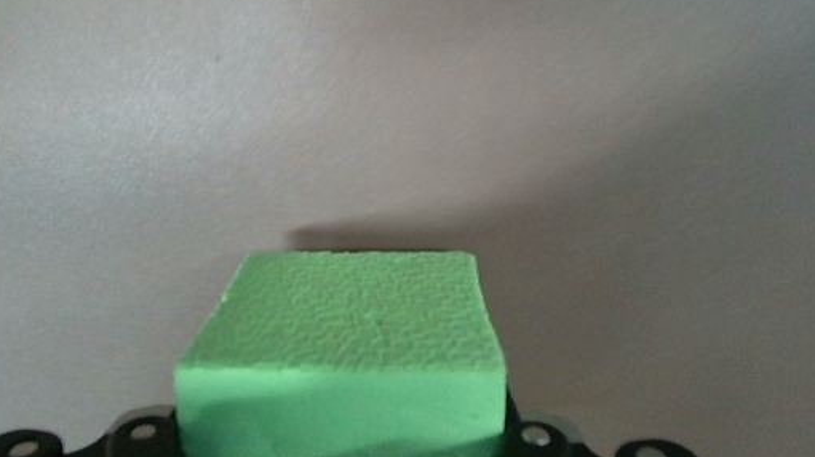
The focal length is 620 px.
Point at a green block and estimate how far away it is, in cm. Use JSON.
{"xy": [342, 382], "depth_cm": 11.4}
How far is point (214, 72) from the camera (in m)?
0.172
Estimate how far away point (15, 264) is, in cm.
18.9
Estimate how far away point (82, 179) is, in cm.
18.1
